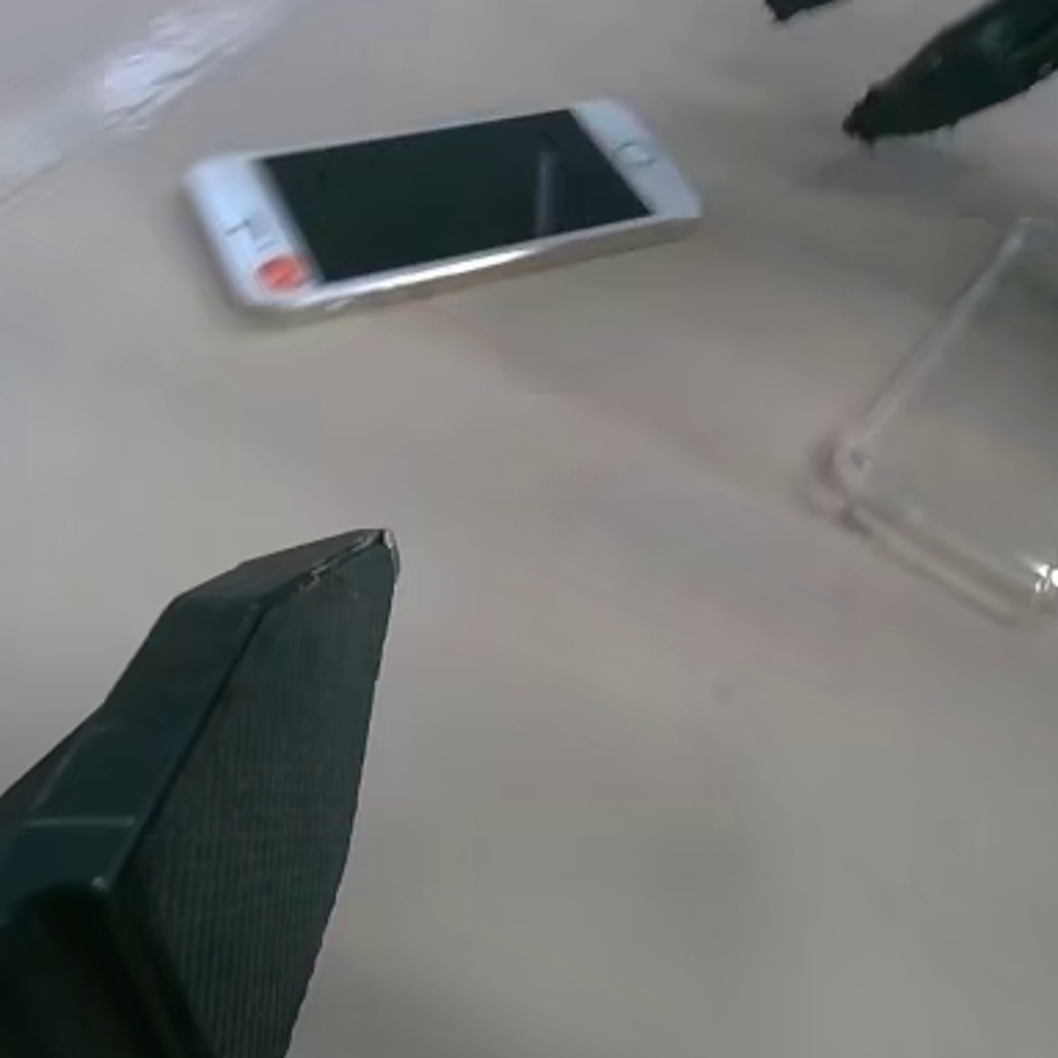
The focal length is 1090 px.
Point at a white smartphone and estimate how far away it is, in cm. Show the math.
Location: (422, 210)
Edge pixels: (210, 241), (678, 172)
Apparent size = sqrt((678 - 210)^2 + (241 - 172)^2) = 473 px
Actual size: about 11.9 cm
Depth = focal length * actual size / apparent size = 1090 * 11.9 / 473 = 27.4 cm
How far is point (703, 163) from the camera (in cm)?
30.3
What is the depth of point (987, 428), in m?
0.26
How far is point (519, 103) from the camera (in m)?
0.30
